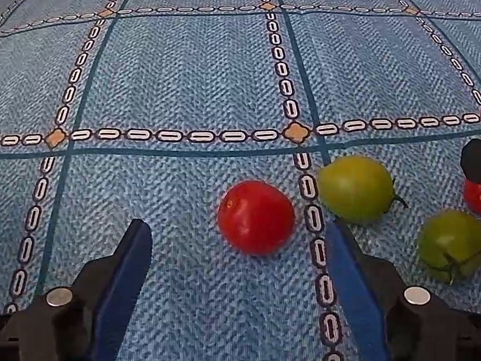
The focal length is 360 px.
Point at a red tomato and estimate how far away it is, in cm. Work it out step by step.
Pixel: (254, 216)
Edge pixels: (221, 201), (290, 235)
Size in the image = √((290 - 221)² + (235 - 201)²) = 77 px
True size ≈ 3.0 cm
Distance from the camera = focal length · true size / size in the image = 360 · 3.0 / 77 = 14.0 cm
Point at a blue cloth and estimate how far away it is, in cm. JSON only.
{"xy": [88, 100], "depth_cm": 19.5}
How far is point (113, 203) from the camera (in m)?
0.153
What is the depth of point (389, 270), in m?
0.079
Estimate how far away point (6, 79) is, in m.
0.213
